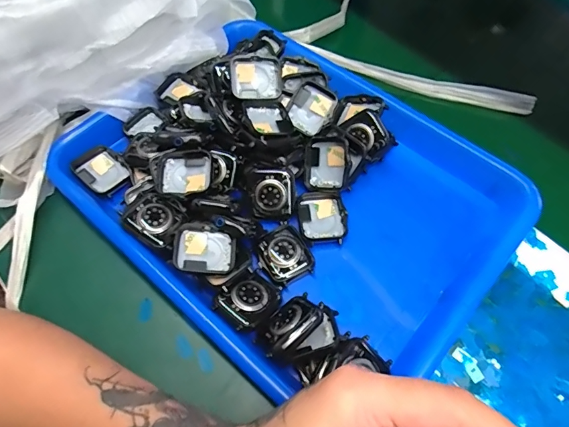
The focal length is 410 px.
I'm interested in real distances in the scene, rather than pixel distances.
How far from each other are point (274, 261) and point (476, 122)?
0.262 m

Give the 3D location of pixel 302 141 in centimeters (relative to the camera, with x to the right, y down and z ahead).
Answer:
(1.4, -5.8, 33.4)

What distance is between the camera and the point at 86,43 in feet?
1.030

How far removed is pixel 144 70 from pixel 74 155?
98 millimetres

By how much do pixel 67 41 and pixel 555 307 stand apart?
415 millimetres

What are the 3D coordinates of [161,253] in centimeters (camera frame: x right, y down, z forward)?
(-8.7, 2.9, 29.1)

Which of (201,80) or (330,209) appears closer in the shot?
(330,209)

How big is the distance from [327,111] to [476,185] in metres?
0.136

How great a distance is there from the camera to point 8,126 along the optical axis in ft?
1.077

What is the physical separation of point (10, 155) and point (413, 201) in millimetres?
326

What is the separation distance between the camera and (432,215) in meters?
0.337

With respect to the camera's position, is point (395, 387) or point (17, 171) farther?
point (17, 171)

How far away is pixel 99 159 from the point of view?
358mm

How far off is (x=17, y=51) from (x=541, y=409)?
43.9 cm

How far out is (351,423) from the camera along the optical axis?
16.1 centimetres

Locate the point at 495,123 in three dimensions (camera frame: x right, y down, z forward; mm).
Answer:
(211, -90, 412)

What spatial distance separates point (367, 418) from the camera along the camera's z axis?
16.1 centimetres

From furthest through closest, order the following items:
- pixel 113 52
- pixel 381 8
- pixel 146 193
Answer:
pixel 381 8 > pixel 113 52 > pixel 146 193

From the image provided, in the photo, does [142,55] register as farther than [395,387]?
Yes

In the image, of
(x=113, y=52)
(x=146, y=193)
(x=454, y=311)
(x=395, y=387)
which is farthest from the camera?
(x=113, y=52)

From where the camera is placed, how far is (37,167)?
1.093ft

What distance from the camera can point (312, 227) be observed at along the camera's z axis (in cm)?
32.6

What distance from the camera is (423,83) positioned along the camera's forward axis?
15.99 inches
